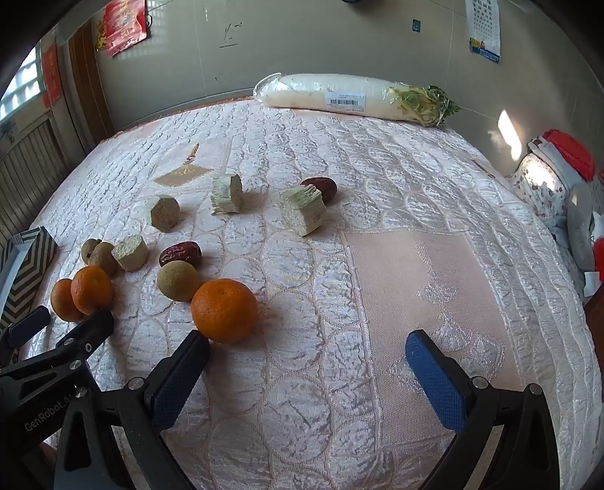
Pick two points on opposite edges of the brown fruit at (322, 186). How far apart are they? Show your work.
True size: about 2.3 cm
Edge pixels: (310, 177), (334, 196)
Size in pixels = sqrt((334 - 310)^2 + (196 - 177)^2) = 31 px
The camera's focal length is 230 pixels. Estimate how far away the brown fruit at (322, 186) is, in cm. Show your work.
Distance from the camera = focal length * true size / size in pixels = 230 * 2.3 / 31 = 17.1 cm
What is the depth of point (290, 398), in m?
0.10
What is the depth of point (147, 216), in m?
0.15
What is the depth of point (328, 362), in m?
0.10
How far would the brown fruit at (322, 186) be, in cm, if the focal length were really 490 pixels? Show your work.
Distance from the camera = focal length * true size / size in pixels = 490 * 2.3 / 31 = 36.4 cm
